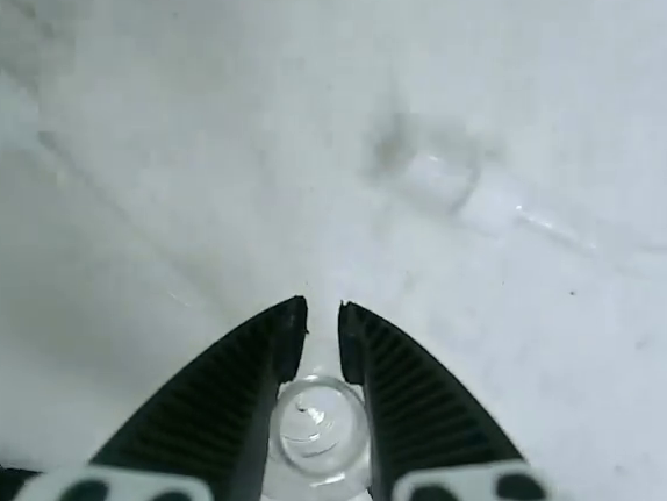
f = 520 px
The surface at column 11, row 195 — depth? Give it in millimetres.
201 millimeters.

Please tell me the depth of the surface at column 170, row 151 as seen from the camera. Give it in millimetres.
188 millimeters.

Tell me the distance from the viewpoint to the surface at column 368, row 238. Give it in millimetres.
201 millimeters.

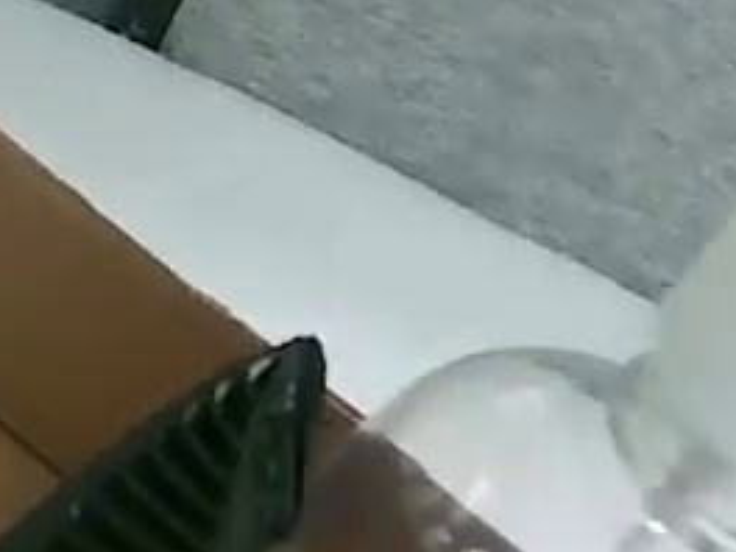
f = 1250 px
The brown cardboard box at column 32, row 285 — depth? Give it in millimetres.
190 millimeters.

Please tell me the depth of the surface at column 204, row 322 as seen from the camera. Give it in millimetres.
181 millimeters.

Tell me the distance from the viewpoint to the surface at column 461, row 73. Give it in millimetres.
272 millimeters.

